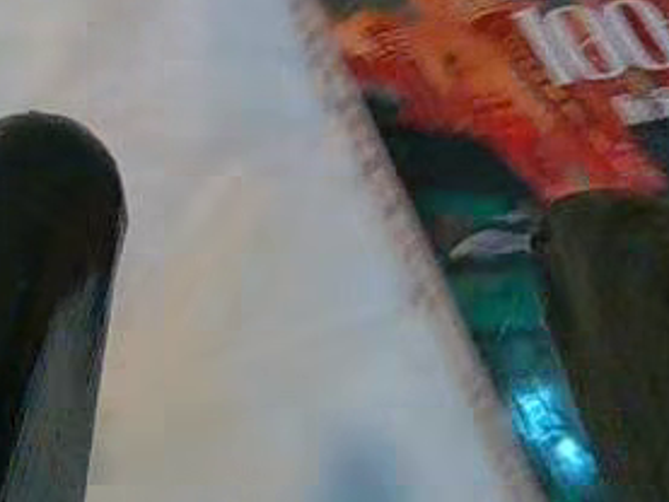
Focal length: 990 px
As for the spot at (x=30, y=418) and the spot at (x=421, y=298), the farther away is the spot at (x=421, y=298).
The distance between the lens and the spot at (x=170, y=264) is 211 mm.
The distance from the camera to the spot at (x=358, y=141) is 238 mm.
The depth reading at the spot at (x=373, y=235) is 226 mm.
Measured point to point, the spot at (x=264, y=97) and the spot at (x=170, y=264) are 52 mm apart.
